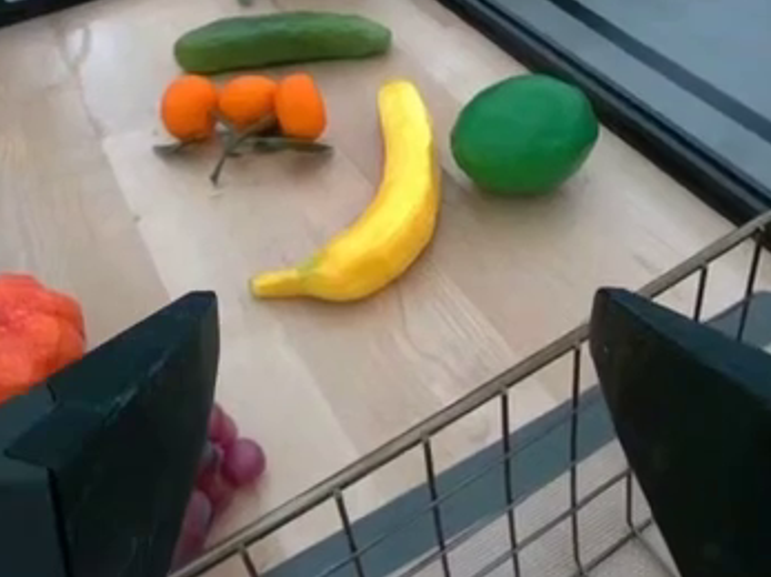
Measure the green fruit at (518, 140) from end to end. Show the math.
Physical size ≈ 7.6 cm
Edge pixels: (476, 183), (572, 87)
Apparent size = √((572 - 476)² + (183 - 87)²) = 136 px
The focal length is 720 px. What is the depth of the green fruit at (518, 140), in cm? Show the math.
Distance from the camera = focal length × physical size / apparent size = 720 × 7.6 / 136 = 40.2 cm
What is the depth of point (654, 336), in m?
0.088
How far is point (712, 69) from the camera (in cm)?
190.3
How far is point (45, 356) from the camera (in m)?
0.319
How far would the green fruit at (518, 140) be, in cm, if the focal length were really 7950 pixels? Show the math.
Distance from the camera = focal length × physical size / apparent size = 7950 × 7.6 / 136 = 444.3 cm
